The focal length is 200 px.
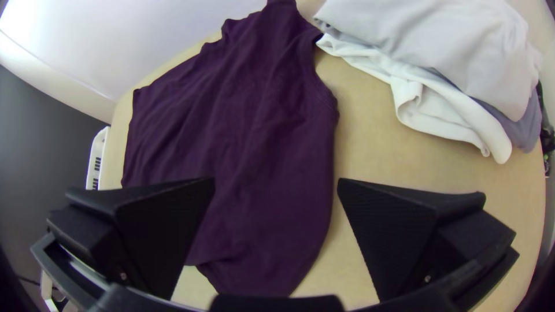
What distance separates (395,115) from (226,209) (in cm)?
24.6

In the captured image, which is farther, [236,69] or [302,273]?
[236,69]

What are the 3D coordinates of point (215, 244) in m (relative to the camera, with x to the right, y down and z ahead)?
(-0.087, 0.157, 0.238)

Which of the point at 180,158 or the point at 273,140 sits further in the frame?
the point at 180,158

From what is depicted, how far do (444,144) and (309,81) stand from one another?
0.195 metres

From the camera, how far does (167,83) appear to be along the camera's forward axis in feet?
1.406

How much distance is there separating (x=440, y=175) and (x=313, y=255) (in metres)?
0.169

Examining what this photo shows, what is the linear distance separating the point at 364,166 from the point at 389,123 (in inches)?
2.36

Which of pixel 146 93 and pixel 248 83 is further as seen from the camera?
pixel 146 93

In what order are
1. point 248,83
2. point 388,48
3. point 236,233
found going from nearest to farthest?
point 388,48, point 236,233, point 248,83

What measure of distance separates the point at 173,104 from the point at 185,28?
0.336 meters

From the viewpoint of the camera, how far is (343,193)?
3.96 inches

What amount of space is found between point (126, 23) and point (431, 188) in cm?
86.3

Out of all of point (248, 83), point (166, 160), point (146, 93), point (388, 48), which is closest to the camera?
point (388, 48)

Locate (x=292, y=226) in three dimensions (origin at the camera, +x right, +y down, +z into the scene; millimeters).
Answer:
(16, 107, 209)

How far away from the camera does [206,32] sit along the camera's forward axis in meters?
0.563

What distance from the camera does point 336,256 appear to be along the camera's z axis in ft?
0.608

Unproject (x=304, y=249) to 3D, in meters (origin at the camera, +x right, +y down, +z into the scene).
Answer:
(0.030, 0.132, 0.194)

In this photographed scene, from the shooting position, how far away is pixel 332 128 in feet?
0.747

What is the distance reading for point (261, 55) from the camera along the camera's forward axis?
11.59 inches

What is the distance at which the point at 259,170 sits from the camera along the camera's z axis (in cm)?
24.3

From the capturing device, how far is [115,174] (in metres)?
0.480

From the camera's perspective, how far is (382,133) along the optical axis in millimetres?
208
